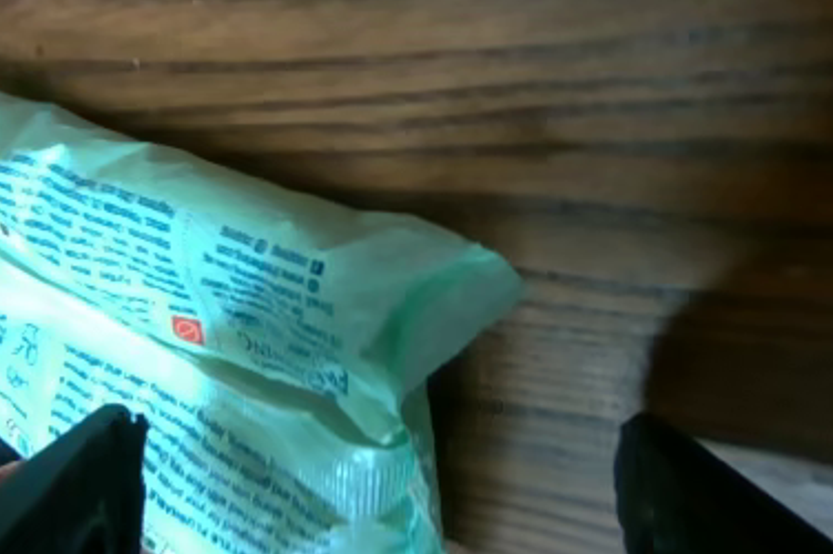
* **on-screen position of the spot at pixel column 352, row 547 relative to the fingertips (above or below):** below
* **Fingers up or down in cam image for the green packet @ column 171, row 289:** up
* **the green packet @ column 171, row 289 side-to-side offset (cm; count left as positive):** 3
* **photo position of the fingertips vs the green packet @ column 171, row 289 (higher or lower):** lower
